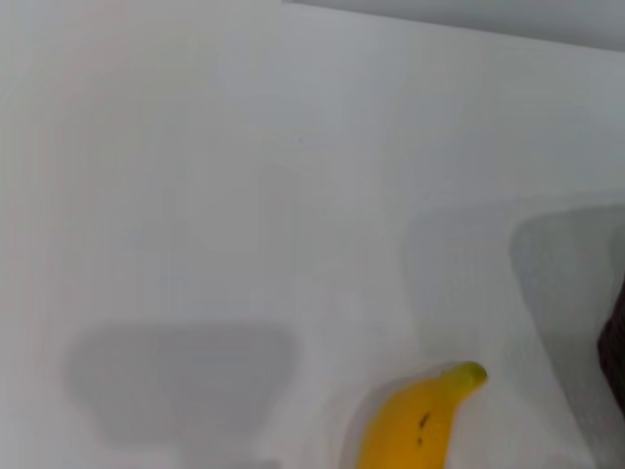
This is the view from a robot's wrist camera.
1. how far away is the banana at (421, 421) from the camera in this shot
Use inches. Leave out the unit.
10.0
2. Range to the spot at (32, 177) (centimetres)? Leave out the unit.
31.9
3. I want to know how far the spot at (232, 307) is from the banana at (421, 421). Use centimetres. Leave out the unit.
10.8
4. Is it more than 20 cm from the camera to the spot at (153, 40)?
Yep.
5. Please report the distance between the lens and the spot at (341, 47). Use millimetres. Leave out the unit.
419
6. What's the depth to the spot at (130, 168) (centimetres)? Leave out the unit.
33.4
